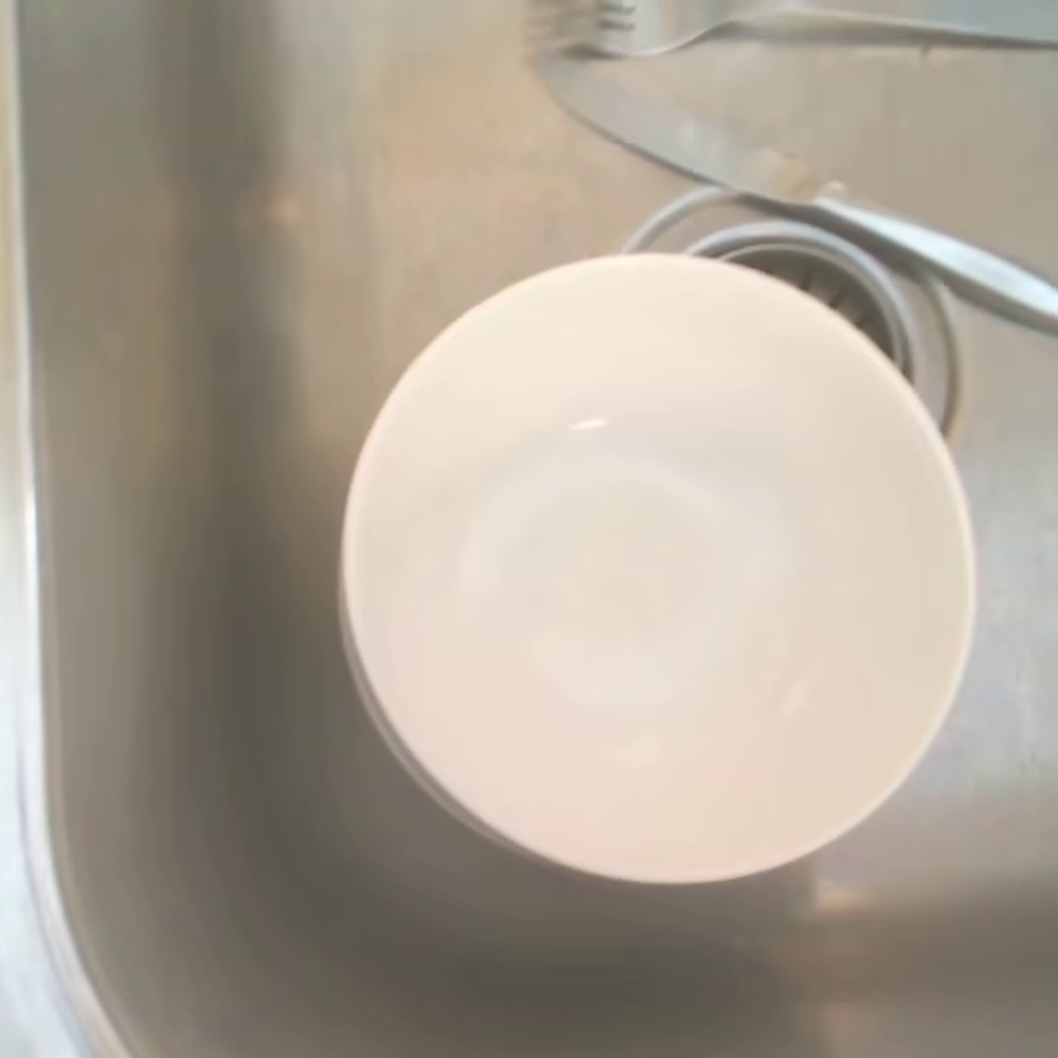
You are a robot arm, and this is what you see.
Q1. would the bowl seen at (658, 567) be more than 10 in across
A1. no

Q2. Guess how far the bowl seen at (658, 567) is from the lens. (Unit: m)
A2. The estimated depth of the bowl seen at (658, 567) from the camera is 0.35 m.

